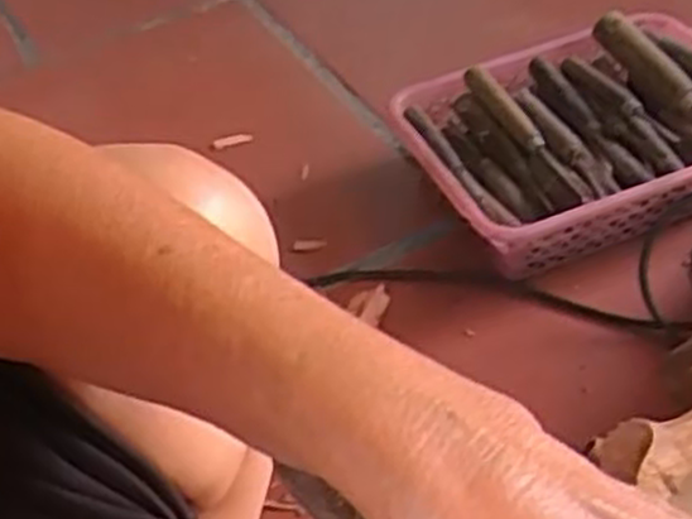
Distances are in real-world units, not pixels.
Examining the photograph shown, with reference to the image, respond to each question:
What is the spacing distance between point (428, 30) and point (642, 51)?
43.5cm

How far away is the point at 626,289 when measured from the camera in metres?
0.846

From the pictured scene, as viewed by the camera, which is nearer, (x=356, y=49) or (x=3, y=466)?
(x=3, y=466)

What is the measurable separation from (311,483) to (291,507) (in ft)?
1.566

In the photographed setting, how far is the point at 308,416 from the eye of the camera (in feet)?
0.743

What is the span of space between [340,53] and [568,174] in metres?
0.530

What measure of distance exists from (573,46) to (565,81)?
48 mm

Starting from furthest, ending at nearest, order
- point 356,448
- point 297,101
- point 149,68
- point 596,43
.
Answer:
point 149,68 → point 297,101 → point 596,43 → point 356,448

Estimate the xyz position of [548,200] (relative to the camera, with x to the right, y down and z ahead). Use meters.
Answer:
(0.174, -0.051, 0.858)

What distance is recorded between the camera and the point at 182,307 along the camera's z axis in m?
0.250

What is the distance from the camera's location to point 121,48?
1.296 meters

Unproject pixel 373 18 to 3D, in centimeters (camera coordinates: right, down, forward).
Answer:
(3.5, -31.5, 130.7)

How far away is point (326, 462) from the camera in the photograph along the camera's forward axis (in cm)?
22.2

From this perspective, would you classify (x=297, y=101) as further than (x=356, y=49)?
No

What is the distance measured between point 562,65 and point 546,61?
0.055 ft

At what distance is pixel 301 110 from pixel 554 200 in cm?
33.4

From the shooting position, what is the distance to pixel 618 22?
930 mm

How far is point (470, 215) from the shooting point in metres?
0.825

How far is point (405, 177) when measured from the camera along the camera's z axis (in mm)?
1012

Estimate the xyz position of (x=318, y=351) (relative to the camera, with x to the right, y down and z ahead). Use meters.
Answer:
(-0.006, 0.021, 0.235)

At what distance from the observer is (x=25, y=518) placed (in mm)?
326

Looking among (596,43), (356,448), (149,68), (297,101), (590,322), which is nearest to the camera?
(356,448)

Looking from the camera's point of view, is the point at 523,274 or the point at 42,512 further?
the point at 523,274
